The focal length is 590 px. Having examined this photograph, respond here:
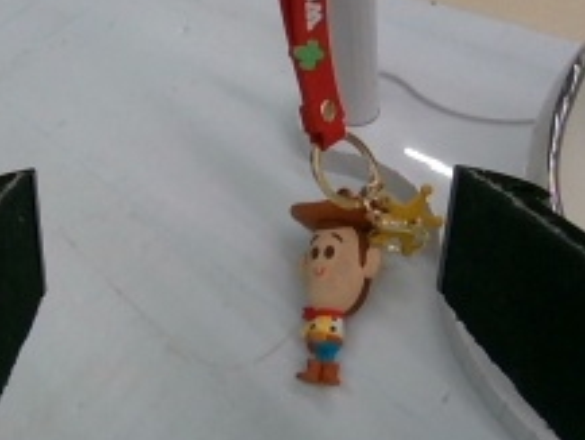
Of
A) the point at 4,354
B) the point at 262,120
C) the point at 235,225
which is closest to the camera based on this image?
the point at 4,354

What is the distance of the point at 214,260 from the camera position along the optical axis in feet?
0.84

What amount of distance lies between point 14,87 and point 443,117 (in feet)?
0.86

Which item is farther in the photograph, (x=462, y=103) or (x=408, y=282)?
(x=462, y=103)

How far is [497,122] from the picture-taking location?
0.27 meters

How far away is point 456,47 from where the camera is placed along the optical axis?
32.0cm

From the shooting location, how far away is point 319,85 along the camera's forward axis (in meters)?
0.20

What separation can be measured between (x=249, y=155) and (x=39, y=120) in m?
0.14

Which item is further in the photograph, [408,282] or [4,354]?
[408,282]

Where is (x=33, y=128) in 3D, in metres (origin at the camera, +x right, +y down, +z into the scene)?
(-0.154, -0.055, 0.327)

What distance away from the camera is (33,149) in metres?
0.32

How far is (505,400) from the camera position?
0.659 ft

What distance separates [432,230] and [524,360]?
15.2 cm

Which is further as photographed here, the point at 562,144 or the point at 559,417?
the point at 562,144

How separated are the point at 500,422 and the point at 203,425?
0.10 m

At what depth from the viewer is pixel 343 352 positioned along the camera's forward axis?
226 mm

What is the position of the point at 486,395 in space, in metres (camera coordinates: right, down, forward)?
(0.061, 0.056, 0.208)

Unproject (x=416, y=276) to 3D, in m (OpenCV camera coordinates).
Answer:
(0.046, 0.021, 0.242)

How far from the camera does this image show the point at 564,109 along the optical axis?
6.77 inches

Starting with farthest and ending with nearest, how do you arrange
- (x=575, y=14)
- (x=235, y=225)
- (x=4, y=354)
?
1. (x=575, y=14)
2. (x=235, y=225)
3. (x=4, y=354)

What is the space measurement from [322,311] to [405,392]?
3.8cm

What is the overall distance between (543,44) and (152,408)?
0.834ft

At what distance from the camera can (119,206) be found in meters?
0.28
